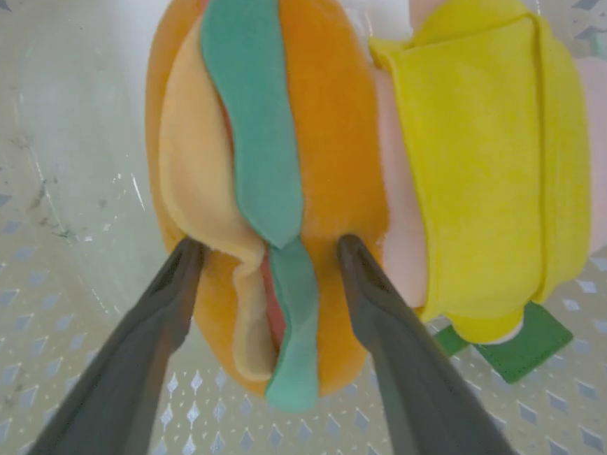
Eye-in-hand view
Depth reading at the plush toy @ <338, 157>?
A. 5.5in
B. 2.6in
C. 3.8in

C. 3.8in

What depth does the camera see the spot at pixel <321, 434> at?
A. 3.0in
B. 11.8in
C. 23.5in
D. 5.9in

D. 5.9in

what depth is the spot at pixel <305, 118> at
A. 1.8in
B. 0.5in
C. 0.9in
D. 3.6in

D. 3.6in

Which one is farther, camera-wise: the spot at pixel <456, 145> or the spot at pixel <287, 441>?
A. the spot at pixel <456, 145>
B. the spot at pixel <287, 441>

B. the spot at pixel <287, 441>

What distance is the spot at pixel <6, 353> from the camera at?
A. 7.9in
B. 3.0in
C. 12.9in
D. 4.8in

D. 4.8in

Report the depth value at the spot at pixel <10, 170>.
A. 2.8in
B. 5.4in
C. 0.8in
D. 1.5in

B. 5.4in

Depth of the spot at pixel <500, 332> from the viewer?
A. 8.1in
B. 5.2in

B. 5.2in

